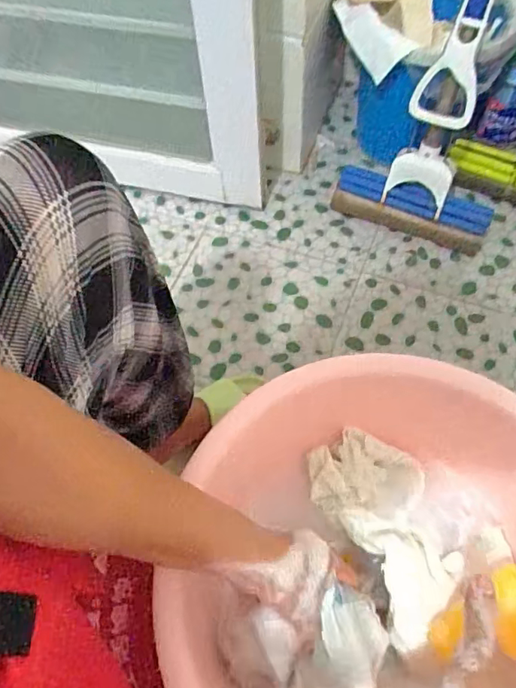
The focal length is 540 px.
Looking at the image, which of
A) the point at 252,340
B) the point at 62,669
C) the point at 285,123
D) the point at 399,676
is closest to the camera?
the point at 62,669

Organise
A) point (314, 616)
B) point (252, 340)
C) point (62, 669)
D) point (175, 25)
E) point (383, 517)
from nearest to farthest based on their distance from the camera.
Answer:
1. point (62, 669)
2. point (314, 616)
3. point (383, 517)
4. point (175, 25)
5. point (252, 340)

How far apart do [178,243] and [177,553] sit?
72.9 centimetres

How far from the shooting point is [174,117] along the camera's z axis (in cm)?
92.2

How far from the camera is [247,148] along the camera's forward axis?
3.128ft

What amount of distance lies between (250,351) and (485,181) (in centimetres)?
53.6

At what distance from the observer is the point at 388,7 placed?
34.88 inches

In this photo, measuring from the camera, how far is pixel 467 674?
0.344 metres

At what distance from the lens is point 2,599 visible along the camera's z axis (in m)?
0.302

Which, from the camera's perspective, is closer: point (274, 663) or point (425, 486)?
point (274, 663)

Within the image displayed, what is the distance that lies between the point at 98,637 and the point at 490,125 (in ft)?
3.507

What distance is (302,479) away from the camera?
598mm

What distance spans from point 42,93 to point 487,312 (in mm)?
851

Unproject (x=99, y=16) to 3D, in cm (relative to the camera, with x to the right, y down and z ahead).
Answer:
(-23.1, -47.8, 79.0)

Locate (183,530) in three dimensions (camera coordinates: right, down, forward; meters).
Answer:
(-0.050, 0.125, 0.364)

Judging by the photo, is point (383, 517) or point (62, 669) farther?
point (383, 517)

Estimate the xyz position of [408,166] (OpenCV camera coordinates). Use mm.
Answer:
(249, -294, 898)

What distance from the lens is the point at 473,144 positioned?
100.9 centimetres

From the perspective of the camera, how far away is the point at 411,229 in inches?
37.84

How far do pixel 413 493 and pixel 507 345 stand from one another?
40.9 centimetres

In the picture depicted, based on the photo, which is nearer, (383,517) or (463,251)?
(383,517)

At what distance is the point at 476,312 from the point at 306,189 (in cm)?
39.6

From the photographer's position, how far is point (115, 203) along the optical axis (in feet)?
1.318
